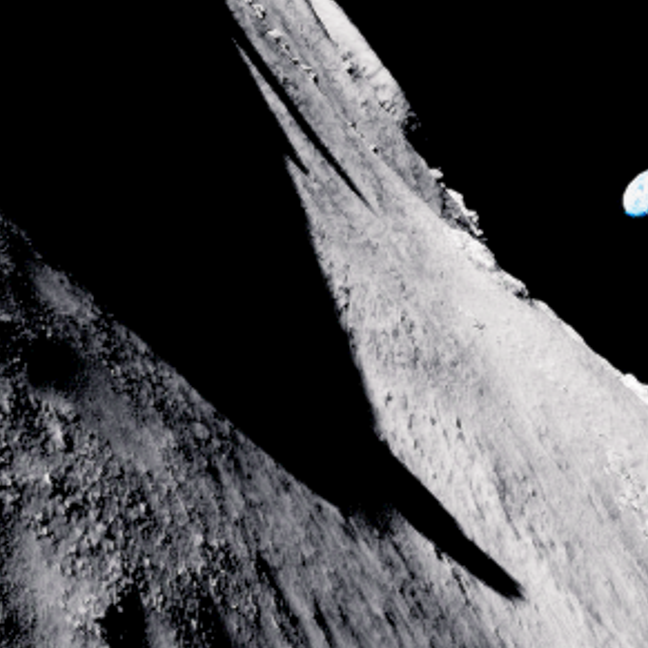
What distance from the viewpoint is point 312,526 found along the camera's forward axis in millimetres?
10950

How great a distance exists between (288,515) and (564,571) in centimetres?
2934

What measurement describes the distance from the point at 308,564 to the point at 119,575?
5.14m

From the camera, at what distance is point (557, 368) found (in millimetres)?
71906

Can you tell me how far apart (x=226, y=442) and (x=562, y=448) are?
52749 millimetres

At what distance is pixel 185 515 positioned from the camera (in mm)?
5813

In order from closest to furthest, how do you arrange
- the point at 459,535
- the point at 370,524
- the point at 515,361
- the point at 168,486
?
the point at 168,486, the point at 370,524, the point at 459,535, the point at 515,361

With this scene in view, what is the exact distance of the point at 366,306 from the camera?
41.7 m

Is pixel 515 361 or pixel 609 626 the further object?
pixel 515 361

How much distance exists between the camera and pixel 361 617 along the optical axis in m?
9.41

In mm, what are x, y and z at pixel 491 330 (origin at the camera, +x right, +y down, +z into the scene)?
(15680, 1171, 69746)

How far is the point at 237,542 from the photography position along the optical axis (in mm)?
6665

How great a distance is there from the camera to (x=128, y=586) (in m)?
4.01

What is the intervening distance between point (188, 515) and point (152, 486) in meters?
0.51

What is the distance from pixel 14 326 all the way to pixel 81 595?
244 cm

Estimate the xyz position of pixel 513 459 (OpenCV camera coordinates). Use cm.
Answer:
(1107, 834, 4263)

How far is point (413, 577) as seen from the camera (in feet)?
56.0

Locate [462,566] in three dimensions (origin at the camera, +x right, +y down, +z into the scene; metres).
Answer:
(4.75, 8.60, 24.54)

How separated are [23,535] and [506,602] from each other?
25.3 metres

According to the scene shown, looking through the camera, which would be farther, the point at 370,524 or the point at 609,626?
the point at 609,626

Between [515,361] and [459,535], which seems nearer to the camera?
[459,535]

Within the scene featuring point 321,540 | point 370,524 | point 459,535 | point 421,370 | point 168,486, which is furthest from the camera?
point 421,370

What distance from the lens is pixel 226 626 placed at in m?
4.93
